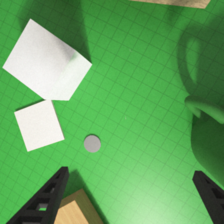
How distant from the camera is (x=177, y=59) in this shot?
20.2cm

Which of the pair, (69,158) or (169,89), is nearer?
(169,89)

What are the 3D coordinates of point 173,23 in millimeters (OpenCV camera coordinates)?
(75, -108, 200)

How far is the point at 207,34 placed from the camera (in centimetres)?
19.5

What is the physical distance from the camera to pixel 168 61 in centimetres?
20.3

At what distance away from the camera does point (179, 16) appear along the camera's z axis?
19.9cm

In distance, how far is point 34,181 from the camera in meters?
0.24

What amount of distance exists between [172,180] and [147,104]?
0.10 m

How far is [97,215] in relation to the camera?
22.5cm

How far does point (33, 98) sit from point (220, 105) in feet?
0.80

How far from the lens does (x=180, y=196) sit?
21.0cm

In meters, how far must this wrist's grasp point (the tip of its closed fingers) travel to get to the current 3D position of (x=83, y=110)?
0.14

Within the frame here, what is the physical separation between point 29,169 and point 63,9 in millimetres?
230

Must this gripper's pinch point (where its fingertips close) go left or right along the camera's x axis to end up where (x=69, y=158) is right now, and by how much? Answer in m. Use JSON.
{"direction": "left", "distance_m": 0.072}

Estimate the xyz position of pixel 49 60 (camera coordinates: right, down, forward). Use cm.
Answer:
(-6.3, -5.2, 16.5)

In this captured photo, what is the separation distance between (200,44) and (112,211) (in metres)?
0.24

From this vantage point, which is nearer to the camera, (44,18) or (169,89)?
(169,89)

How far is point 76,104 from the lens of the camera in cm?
22.5

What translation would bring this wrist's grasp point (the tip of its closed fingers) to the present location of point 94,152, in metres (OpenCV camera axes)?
(-0.035, 0.017, 0.119)

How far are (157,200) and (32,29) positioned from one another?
0.816 feet

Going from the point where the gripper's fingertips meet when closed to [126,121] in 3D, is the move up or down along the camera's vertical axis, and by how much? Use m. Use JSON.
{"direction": "up", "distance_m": 0.027}

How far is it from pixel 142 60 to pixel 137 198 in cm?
18.2

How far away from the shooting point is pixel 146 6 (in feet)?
0.67

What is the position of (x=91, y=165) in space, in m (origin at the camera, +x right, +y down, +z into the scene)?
(-0.028, 0.074, 0.226)
